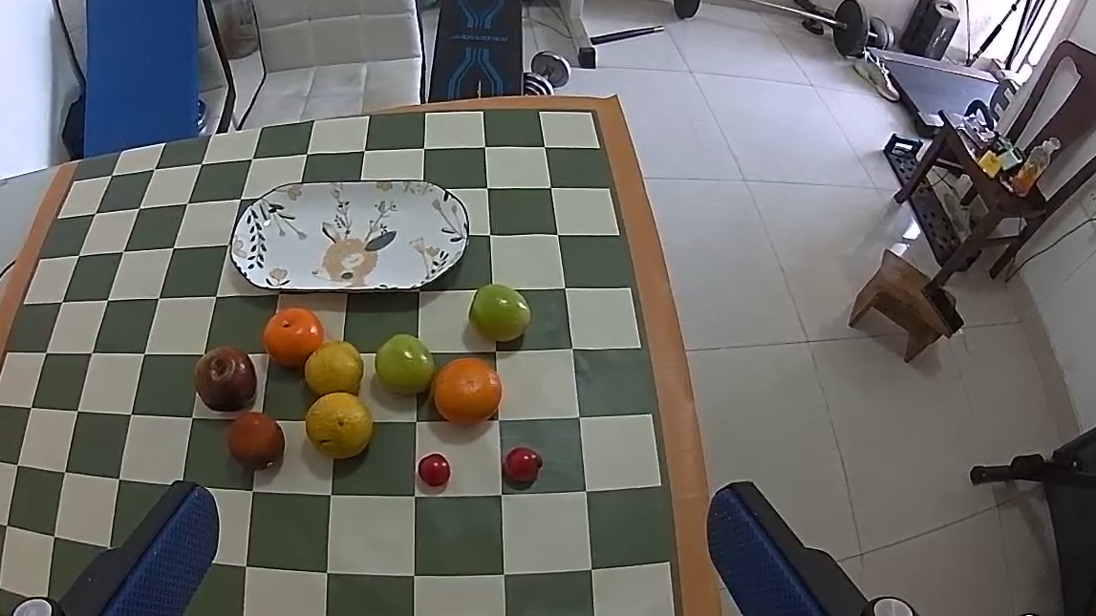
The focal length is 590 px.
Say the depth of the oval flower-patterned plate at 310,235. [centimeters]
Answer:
67.7 centimeters.
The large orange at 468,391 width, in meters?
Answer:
0.063 meters.
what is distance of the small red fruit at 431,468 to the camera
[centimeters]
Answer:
52.1 centimeters.
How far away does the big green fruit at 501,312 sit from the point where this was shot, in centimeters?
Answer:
57.3 centimeters.
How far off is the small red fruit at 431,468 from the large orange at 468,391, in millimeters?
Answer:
78 millimeters.
